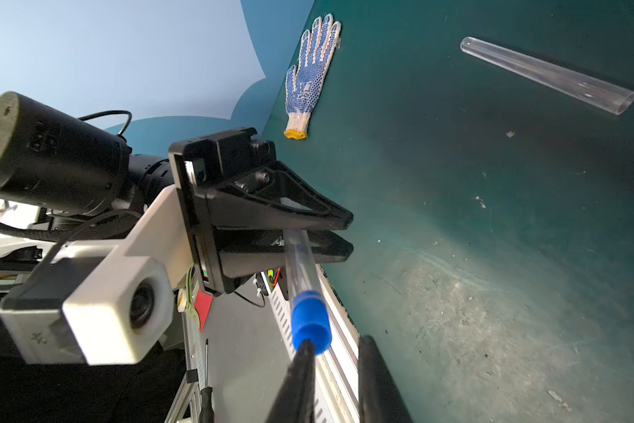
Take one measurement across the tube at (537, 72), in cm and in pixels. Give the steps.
True size: about 15.0 cm
Opposite edges: (460, 46), (629, 104)
Size in pixels = sqrt((629 - 460)^2 + (104 - 46)^2) = 179 px
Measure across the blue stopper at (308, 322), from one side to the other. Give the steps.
True size: about 1.3 cm
Opposite edges: (291, 325), (328, 320)
Size in pixels = sqrt((328 - 291)^2 + (325 - 320)^2) = 37 px
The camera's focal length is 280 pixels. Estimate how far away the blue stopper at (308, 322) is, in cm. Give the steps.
Depth = focal length * true size / size in pixels = 280 * 1.3 / 37 = 9.8 cm
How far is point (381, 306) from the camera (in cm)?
31.8
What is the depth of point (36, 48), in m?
0.490
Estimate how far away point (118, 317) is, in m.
0.091
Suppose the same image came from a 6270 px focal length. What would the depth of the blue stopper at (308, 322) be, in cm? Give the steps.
Depth = focal length * true size / size in pixels = 6270 * 1.3 / 37 = 220.3 cm
